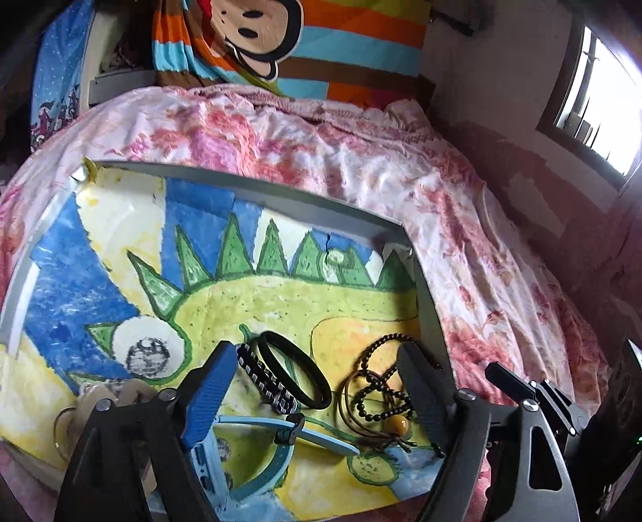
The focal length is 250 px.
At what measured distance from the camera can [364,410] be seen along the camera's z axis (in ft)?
0.55

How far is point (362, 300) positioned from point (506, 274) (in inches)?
17.98

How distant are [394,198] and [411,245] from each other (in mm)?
264

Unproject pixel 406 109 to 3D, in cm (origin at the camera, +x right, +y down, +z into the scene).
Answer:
(49.1, -93.9, 105.6)

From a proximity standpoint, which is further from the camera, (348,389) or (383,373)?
(383,373)

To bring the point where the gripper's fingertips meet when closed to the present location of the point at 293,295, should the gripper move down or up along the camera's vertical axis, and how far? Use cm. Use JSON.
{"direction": "up", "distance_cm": 2.2}

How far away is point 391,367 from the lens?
7.79 inches

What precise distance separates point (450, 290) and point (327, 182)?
11.07 inches

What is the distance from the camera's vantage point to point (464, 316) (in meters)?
0.29

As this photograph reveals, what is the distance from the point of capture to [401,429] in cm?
14.7

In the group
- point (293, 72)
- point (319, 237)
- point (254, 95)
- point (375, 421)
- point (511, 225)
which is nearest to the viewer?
point (375, 421)

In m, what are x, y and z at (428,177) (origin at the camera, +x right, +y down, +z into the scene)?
(0.348, -0.320, 0.672)

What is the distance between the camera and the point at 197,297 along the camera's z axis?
0.16m

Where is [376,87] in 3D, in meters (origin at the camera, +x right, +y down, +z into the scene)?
(0.340, -1.100, 1.070)

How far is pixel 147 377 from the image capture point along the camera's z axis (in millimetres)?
121

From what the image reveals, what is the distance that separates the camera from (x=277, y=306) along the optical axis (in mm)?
189

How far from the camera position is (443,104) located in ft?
3.87

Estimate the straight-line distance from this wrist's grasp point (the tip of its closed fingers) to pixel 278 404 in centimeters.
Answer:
5.3

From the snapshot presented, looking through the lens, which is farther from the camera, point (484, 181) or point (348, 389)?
point (484, 181)

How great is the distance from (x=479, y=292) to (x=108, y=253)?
483 millimetres

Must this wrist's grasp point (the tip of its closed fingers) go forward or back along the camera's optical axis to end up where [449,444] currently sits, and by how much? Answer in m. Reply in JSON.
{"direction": "back", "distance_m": 0.073}

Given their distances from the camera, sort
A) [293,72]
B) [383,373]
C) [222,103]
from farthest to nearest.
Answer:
[293,72], [222,103], [383,373]

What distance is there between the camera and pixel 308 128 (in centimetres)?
62.8

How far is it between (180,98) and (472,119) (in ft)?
4.74

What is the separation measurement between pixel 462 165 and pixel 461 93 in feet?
2.35

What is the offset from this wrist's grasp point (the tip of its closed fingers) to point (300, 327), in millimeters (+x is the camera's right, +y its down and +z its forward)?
(-13, 2, 57)

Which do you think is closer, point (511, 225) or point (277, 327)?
point (277, 327)
